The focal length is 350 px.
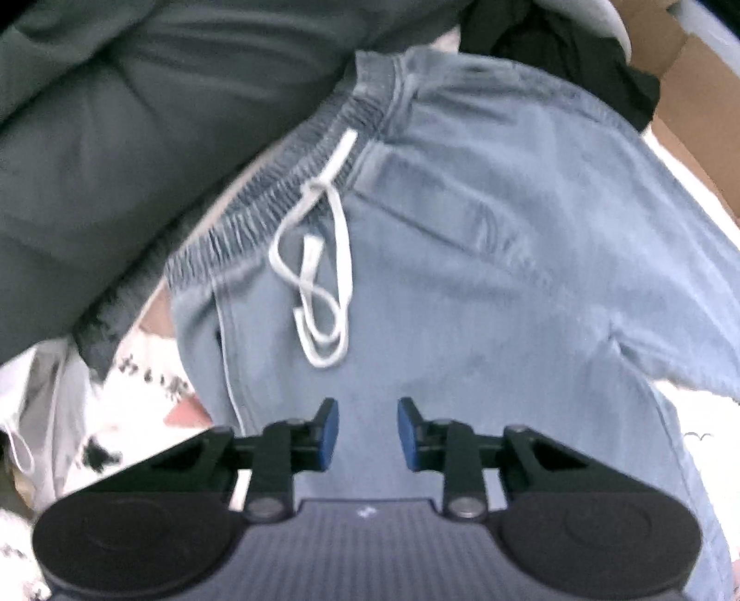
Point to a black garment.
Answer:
(577, 41)

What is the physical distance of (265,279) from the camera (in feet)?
0.755

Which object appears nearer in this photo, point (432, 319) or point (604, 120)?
point (432, 319)

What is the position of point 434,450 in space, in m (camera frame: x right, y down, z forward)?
(0.021, 0.037, 0.094)

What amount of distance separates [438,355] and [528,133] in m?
0.227

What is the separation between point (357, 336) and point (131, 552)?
0.194 m

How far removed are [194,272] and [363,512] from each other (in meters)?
0.223

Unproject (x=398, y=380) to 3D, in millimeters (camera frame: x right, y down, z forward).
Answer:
(22, 36, 220)

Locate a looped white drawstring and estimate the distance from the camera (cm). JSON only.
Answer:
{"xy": [323, 277], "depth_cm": 23.1}

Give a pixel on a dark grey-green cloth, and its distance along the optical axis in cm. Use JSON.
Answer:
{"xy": [115, 138], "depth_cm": 17.4}

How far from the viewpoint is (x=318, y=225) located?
23.9 centimetres

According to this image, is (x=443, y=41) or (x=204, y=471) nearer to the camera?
(x=204, y=471)

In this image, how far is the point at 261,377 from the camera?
221mm

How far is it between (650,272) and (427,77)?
0.920ft

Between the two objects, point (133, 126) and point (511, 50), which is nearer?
point (133, 126)

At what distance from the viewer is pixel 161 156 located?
0.691 feet

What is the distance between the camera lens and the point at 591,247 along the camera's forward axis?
0.780ft

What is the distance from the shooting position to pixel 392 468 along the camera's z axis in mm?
210

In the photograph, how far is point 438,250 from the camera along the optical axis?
234 millimetres

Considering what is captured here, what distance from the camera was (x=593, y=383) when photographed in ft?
0.697
